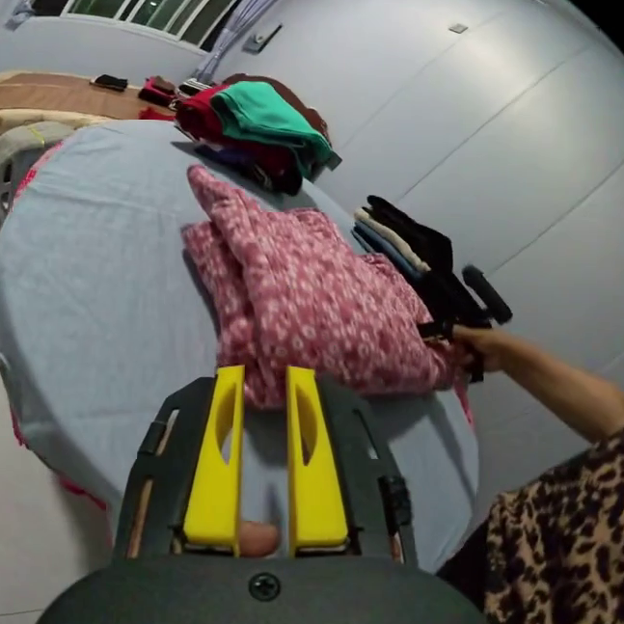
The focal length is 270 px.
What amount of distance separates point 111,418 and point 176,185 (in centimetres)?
43.9

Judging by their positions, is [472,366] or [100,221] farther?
[472,366]

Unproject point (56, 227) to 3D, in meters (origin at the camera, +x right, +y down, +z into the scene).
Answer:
(-0.275, -0.117, 0.216)

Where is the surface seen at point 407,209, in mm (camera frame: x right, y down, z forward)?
(523, -567, 1441)

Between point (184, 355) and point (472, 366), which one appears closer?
point (184, 355)

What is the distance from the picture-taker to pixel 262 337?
0.23 m

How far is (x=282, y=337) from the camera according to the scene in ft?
0.74

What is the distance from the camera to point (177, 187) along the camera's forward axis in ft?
1.46

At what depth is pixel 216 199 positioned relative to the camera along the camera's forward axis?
32.0 centimetres

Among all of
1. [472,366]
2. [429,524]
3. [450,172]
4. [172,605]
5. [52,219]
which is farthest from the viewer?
[450,172]

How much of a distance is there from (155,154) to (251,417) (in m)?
0.57

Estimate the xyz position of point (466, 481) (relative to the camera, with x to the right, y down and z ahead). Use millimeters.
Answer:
(406, 386, 538)

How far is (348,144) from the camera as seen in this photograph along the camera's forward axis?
1.69 m

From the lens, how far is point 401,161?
4.811 ft

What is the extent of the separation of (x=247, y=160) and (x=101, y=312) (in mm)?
619

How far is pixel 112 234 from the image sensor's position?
26.8cm

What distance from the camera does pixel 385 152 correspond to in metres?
1.53

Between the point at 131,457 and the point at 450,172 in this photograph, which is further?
the point at 450,172

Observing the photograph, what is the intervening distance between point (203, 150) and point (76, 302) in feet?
1.98

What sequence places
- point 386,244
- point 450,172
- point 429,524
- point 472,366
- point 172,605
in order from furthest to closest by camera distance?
1. point 450,172
2. point 386,244
3. point 472,366
4. point 429,524
5. point 172,605

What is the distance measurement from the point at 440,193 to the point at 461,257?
362 mm

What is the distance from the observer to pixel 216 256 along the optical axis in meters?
0.29

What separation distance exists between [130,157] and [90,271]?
1.124ft
